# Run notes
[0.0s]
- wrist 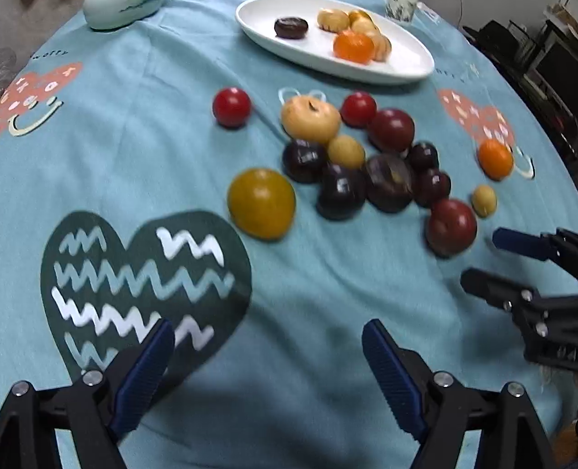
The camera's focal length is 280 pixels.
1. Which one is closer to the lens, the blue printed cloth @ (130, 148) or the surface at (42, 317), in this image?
the surface at (42, 317)
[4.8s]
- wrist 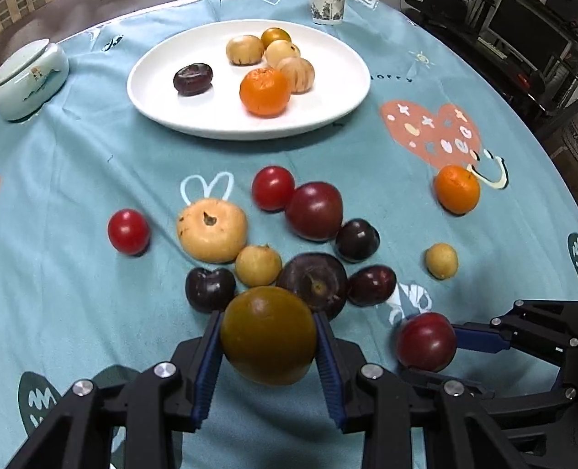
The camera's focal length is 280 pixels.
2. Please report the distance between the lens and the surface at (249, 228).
approx. 7.7 inches
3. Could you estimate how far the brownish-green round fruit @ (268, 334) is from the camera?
approx. 3.7 inches
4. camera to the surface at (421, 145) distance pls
approx. 10.0 inches
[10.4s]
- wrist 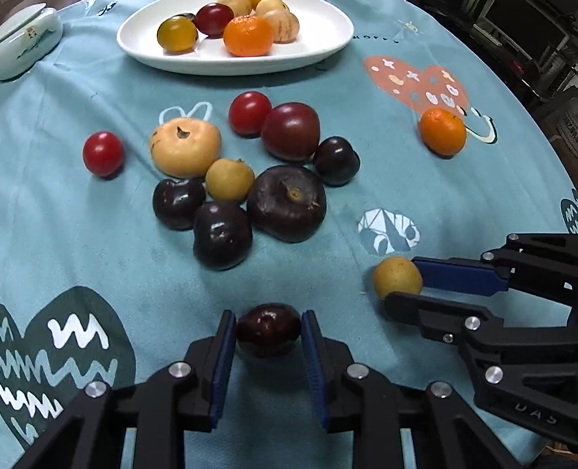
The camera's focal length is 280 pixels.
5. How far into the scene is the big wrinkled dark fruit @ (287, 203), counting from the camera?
approx. 5.9 inches
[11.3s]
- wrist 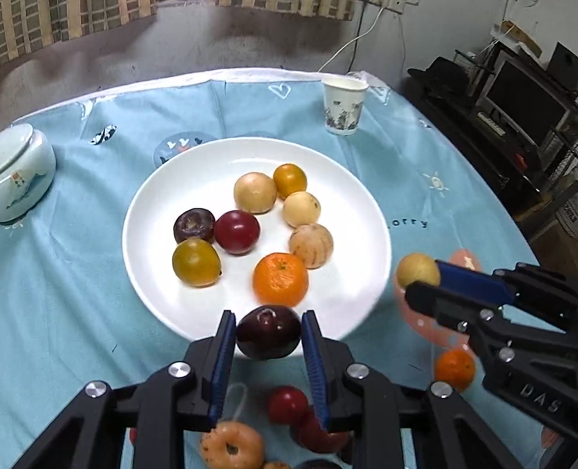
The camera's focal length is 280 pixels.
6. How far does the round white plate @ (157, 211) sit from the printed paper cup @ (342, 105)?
approx. 11.7 inches
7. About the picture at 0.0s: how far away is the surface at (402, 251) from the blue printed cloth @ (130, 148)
approx. 8.3 inches
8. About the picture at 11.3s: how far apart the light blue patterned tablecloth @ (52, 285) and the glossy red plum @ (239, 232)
approx. 7.7 inches
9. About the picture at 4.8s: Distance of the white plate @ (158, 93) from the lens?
approx. 9.6 inches
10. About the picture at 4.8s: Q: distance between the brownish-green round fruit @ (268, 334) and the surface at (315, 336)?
approx. 0.8 inches
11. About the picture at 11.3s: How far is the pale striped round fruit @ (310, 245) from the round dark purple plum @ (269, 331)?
approx. 5.3 inches
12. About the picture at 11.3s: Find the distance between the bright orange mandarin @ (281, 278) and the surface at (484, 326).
approx. 5.9 inches
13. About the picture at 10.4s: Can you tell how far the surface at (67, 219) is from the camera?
approx. 5.7 inches
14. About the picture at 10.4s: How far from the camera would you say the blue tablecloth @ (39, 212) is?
approx. 5.6 inches
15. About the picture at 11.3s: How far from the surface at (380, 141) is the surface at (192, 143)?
approx. 11.5 inches
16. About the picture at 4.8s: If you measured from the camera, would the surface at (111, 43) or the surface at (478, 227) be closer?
the surface at (478, 227)
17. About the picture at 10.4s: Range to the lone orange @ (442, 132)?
approx. 7.8 inches
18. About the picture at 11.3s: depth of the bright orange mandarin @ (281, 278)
approx. 8.4 inches
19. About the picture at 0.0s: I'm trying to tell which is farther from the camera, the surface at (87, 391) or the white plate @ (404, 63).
the white plate @ (404, 63)
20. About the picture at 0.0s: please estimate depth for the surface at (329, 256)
approx. 6.7 inches
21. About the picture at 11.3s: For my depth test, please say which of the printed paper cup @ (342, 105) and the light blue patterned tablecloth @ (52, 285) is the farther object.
the printed paper cup
